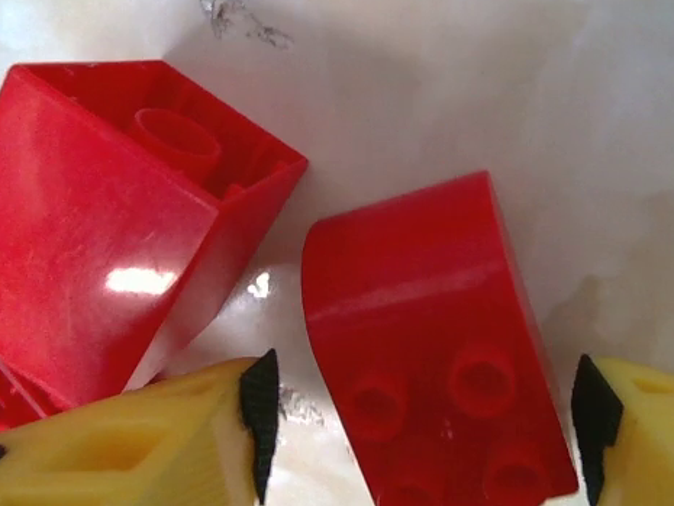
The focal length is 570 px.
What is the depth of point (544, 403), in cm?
8.1
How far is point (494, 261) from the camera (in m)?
0.08
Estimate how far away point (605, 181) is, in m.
0.09
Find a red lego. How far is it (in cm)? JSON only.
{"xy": [121, 196], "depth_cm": 7.0}
